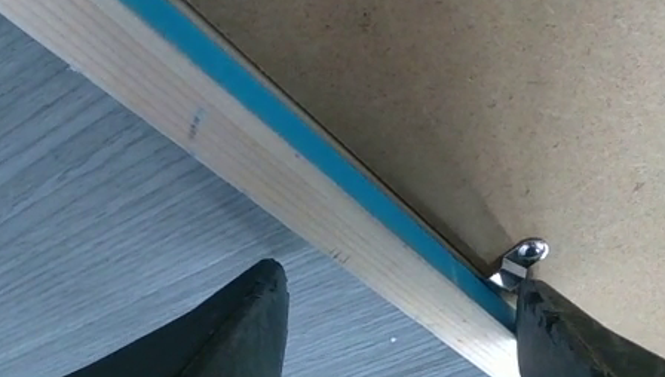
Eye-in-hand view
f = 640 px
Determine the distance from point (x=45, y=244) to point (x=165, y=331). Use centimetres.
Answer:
Approximately 6.5 centimetres.
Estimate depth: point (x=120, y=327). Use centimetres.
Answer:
I'd say 18.1 centimetres.
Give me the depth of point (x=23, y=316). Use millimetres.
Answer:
Around 179 millimetres.
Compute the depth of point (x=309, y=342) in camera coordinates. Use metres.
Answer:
Somewhere near 0.184 metres.
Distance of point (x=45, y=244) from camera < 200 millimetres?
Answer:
yes
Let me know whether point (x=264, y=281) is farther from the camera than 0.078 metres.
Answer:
yes
